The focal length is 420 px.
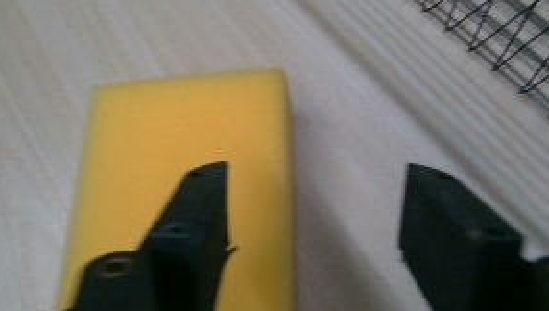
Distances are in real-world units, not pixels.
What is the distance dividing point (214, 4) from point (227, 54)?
31 mm

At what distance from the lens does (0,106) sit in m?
0.194

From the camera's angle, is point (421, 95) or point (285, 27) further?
point (285, 27)

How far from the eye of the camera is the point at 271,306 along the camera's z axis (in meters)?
0.116

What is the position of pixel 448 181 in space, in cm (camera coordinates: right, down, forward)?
(3.6, 0.5, 8.6)

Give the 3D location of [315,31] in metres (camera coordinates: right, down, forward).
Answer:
(0.018, -0.054, 0.185)

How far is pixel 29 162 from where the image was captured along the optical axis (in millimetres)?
180

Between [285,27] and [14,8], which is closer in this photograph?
[285,27]

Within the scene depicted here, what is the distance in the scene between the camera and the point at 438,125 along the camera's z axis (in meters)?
0.159

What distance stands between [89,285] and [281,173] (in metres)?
0.078

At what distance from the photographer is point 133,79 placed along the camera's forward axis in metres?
0.189

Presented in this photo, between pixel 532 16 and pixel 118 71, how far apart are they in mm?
180

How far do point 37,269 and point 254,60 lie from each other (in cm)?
12.2

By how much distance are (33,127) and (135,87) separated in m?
0.069

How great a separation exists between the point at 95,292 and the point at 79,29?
0.181 meters

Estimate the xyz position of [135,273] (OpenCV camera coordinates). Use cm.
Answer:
(-2.1, 1.8, 6.4)

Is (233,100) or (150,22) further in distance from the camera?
(150,22)

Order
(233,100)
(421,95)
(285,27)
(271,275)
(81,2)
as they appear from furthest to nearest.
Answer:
(81,2), (285,27), (421,95), (233,100), (271,275)

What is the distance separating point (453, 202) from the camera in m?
0.077

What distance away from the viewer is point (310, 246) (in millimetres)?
148

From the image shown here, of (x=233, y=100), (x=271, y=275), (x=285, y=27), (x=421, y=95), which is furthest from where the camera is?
(x=285, y=27)

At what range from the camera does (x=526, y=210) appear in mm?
143

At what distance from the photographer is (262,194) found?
0.129 meters
